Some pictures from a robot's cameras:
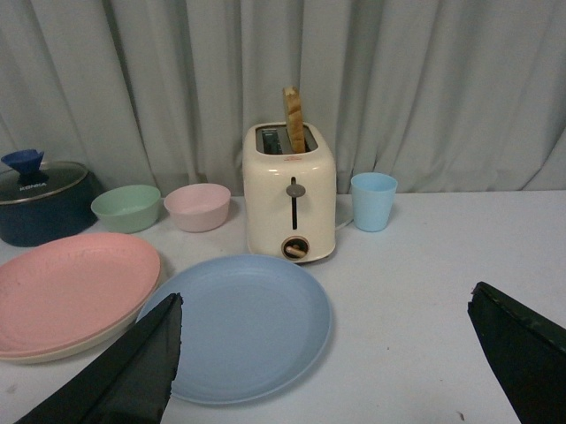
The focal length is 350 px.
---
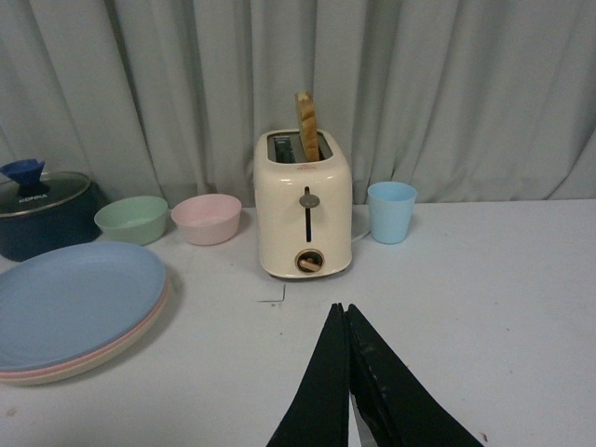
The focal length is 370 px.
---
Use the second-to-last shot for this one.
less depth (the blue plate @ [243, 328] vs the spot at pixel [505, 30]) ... blue plate @ [243, 328]
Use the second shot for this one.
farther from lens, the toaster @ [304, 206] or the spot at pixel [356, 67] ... spot at pixel [356, 67]
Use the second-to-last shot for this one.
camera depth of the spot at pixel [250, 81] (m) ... 0.577
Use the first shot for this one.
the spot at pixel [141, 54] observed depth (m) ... 0.566
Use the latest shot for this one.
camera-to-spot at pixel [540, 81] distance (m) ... 0.591
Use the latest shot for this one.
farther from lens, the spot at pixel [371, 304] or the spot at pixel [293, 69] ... spot at pixel [293, 69]
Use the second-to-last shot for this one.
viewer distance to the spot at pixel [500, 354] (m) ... 0.087
